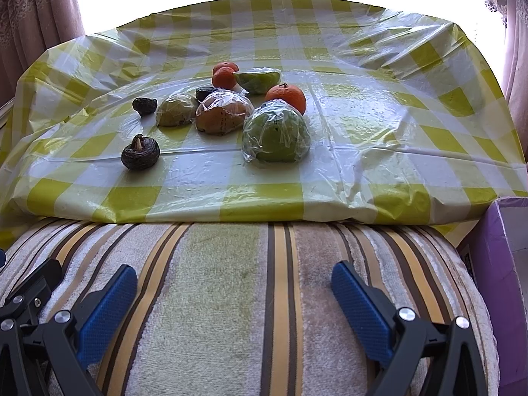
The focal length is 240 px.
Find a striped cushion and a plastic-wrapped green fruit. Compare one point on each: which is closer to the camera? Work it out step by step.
Striped cushion: pixel (234, 343), depth ≈ 8.8 cm
Plastic-wrapped green fruit: pixel (274, 135), depth ≈ 18.1 cm
Comparison: 8.8 < 18.1
Closer to the camera: striped cushion
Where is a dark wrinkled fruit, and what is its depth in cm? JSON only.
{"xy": [141, 154], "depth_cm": 20.5}
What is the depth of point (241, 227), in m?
0.153
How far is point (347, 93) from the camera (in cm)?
28.3
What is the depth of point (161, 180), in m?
0.202
